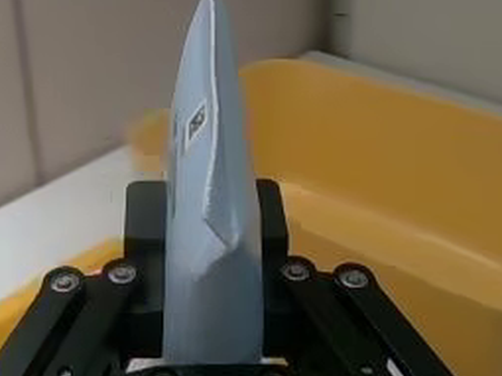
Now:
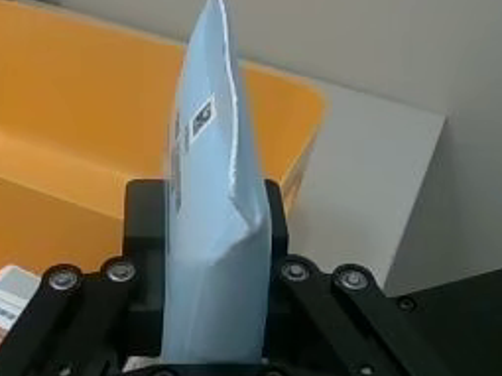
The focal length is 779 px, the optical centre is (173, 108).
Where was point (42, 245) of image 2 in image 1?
hidden
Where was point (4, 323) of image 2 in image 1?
hidden
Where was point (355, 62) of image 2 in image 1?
out of view
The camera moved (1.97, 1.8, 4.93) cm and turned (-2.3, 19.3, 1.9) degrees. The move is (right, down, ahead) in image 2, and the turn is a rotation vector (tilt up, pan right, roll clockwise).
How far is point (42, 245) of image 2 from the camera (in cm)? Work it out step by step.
In image 1: hidden, so can't triangulate
Estimated depth ≈ 38.3 cm
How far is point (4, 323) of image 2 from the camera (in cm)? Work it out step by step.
In image 1: hidden, so can't triangulate
Estimated depth ≈ 30.4 cm
